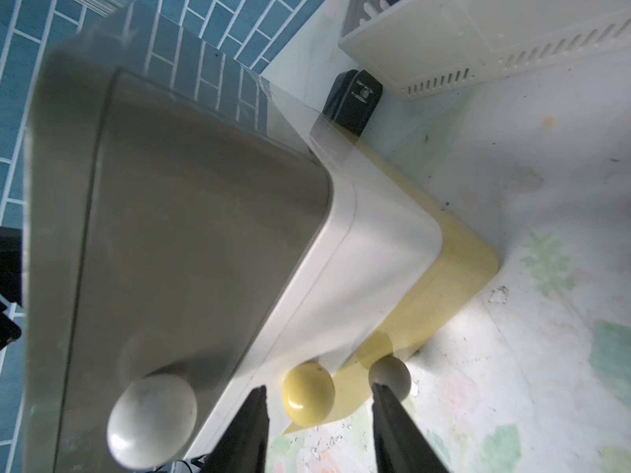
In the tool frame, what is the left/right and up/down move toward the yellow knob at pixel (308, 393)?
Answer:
Go 0.3 centimeters to the left and 3.2 centimeters down.
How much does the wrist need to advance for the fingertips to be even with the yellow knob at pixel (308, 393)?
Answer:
I'd say 2.4 centimeters.
